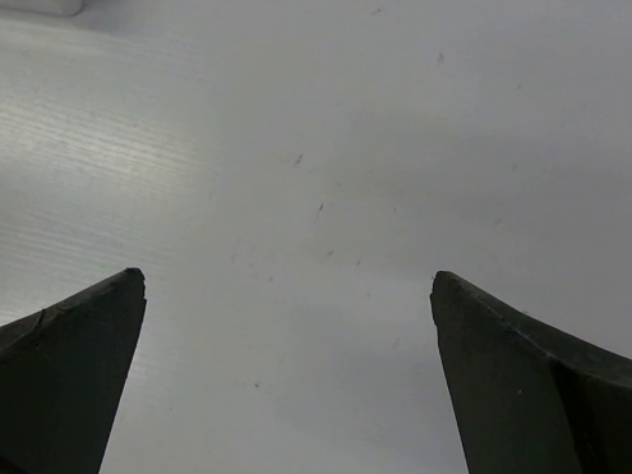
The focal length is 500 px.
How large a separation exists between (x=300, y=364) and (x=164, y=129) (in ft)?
0.59

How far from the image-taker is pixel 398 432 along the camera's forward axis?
34.0cm

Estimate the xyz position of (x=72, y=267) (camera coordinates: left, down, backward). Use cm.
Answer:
(16.1, 2.0, -32.6)

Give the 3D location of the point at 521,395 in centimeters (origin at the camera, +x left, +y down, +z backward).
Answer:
(-3.6, 2.8, -8.9)

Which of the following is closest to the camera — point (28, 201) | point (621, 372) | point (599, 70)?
point (621, 372)

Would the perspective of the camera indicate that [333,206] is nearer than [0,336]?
No

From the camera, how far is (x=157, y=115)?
12.94 inches

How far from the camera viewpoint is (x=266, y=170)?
13.12 inches

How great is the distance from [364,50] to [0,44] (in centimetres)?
24.4

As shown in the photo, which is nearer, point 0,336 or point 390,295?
point 0,336

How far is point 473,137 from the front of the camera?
0.34 meters

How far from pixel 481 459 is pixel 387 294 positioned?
229mm

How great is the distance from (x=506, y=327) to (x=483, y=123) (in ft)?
0.89

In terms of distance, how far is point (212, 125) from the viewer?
33.1 cm

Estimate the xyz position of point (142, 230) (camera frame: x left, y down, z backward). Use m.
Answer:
(0.115, -0.004, -0.328)

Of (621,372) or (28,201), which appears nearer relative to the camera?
(621,372)

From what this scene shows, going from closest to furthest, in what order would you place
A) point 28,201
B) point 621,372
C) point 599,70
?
point 621,372
point 28,201
point 599,70

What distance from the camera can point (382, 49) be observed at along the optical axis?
13.30 inches

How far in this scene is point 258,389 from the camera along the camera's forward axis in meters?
0.33

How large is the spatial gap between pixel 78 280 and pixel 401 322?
0.708ft

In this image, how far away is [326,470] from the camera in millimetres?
337

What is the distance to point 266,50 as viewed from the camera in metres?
0.33

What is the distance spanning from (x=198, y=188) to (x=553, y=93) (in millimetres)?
252
